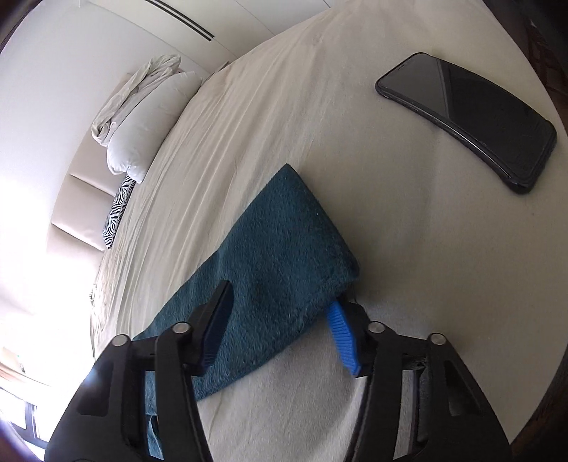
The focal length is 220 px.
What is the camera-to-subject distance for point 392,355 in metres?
0.057

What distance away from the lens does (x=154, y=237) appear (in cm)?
38.6

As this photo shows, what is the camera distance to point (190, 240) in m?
0.258

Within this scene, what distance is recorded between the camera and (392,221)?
0.112 meters

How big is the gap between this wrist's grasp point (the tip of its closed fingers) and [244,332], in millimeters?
41

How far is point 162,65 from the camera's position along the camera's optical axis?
0.723 m

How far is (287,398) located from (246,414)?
4.7 cm

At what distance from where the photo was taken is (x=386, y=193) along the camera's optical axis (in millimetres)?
121

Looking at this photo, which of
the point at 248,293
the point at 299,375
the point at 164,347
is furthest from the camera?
the point at 248,293

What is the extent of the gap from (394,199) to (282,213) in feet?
0.241

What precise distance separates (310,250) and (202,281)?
11.1 cm

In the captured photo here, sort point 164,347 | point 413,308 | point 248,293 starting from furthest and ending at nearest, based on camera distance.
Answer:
point 248,293 → point 413,308 → point 164,347

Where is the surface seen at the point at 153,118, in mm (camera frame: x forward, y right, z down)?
(756, -551, -475)

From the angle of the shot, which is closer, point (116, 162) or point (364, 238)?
point (364, 238)

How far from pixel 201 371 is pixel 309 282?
72mm

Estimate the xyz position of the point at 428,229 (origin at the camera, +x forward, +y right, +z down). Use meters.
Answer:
(0.096, 0.077, 0.001)

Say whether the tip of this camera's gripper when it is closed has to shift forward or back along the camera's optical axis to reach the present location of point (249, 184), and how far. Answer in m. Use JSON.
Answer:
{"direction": "forward", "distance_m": 0.073}

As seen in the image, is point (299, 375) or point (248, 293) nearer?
point (299, 375)

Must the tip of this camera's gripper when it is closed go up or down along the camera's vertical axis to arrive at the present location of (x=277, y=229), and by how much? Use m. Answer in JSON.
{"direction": "up", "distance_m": 0.036}

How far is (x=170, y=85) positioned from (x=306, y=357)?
1108mm

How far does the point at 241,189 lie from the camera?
20.8 centimetres

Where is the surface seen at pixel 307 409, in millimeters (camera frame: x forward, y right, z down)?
(95, 16, 106)

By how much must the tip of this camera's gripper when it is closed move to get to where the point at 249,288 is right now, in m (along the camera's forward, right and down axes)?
(0.012, -0.021, 0.003)

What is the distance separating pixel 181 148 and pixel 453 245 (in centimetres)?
59.9

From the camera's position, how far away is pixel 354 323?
0.259 feet

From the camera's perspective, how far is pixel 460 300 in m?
0.071

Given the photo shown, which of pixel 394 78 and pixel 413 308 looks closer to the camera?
pixel 413 308
